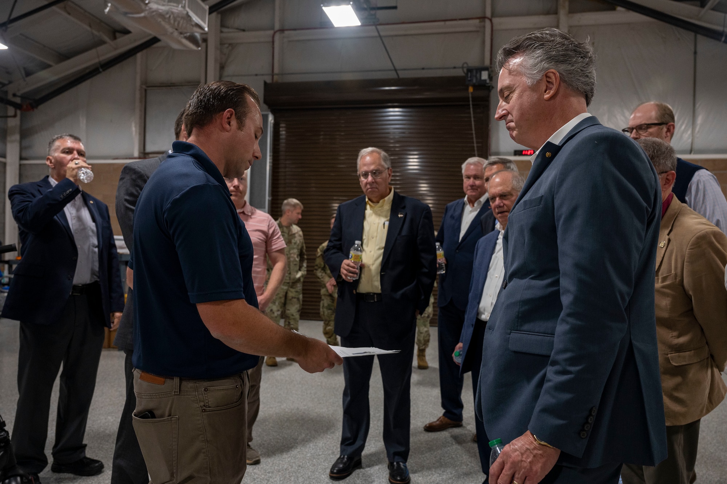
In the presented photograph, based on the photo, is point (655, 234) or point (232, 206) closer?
point (655, 234)

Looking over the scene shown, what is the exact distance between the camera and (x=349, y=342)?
8.82 ft

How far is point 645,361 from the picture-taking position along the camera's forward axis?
97 centimetres

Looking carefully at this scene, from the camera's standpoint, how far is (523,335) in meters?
1.02

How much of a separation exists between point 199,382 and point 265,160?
6670 millimetres

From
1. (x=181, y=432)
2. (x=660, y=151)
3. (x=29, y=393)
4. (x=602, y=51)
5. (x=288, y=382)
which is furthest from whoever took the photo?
(x=602, y=51)

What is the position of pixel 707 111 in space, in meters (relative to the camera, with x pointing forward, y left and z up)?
(6.70, -4.82, 1.83)

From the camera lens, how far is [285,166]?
773 cm

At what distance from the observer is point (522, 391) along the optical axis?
3.37 ft

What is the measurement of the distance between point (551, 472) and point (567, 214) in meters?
0.54

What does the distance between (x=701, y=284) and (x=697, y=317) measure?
119mm

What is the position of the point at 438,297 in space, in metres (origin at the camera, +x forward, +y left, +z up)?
(3.23, -0.51, -0.37)

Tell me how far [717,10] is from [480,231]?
233 inches

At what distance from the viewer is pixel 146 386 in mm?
1236

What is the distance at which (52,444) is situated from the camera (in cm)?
281

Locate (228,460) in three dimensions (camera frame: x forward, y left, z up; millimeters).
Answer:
(1257, 356, -574)

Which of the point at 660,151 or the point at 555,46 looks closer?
the point at 555,46

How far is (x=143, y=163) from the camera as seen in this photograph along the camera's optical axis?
2.02 metres

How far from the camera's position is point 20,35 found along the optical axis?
7465mm

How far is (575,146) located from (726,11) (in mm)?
7437

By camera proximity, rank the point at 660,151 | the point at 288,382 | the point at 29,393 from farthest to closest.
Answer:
the point at 288,382
the point at 29,393
the point at 660,151

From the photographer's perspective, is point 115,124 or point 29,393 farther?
point 115,124

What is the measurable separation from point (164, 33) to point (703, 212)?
5.68 metres
